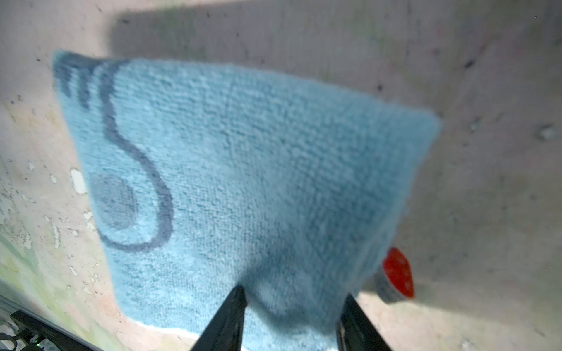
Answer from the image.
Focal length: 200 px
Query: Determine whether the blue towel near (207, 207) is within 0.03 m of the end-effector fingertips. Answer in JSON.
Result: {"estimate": false}
